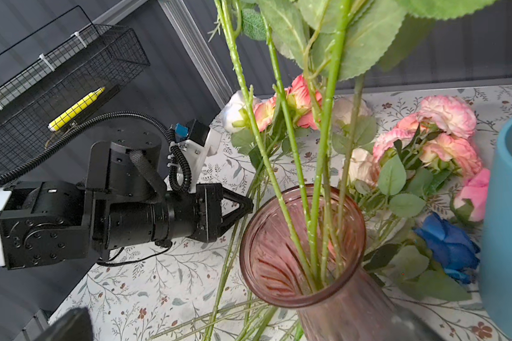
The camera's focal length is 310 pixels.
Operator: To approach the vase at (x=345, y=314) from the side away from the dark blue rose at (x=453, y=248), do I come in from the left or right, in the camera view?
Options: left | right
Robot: left
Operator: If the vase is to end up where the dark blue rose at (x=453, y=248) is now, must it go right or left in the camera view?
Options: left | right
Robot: right
